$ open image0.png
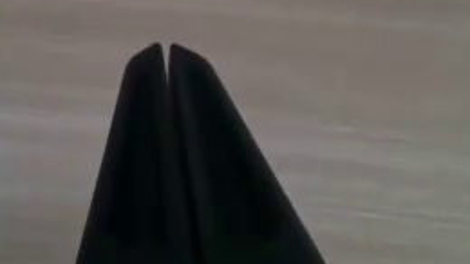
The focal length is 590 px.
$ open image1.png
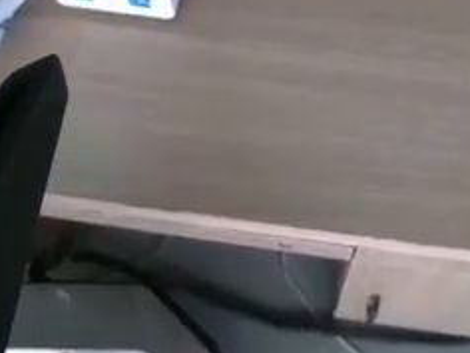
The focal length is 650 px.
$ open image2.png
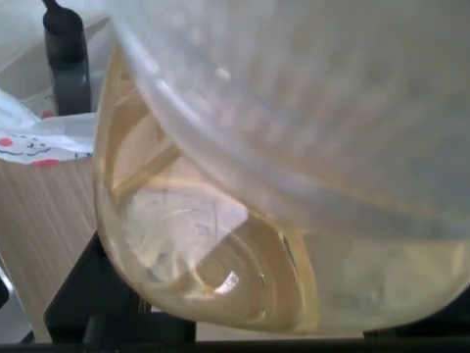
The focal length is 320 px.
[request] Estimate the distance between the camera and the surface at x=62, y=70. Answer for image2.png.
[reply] 28 cm.
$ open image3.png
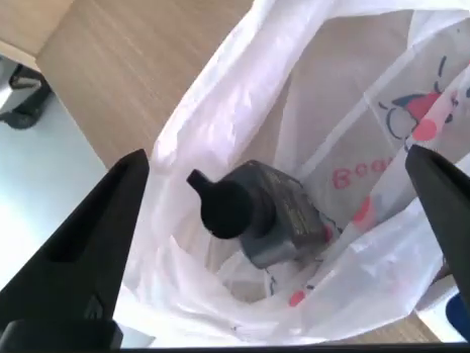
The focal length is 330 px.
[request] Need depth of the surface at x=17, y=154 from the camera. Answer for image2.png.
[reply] 29 cm.
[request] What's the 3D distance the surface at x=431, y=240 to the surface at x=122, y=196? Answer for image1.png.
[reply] 20 cm.
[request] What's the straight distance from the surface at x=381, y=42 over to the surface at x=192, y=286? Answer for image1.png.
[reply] 78 cm.
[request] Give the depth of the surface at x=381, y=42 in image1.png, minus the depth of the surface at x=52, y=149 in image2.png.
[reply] 16 cm.
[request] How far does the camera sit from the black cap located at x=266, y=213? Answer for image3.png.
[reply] 17 cm.
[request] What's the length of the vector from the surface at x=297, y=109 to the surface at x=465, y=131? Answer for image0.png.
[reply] 14 cm.
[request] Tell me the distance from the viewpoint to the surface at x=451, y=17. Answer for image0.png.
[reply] 58 cm.
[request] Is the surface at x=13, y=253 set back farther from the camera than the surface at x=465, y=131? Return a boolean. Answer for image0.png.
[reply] False
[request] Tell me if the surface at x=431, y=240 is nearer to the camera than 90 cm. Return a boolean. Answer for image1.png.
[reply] True
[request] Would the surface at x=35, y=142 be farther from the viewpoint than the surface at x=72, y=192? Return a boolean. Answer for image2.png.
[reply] False
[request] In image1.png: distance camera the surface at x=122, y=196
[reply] 44 cm.
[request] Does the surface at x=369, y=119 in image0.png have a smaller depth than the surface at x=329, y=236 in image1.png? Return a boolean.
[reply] False
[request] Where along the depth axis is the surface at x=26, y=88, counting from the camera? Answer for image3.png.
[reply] 161 cm.
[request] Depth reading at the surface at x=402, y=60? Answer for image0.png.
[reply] 55 cm.
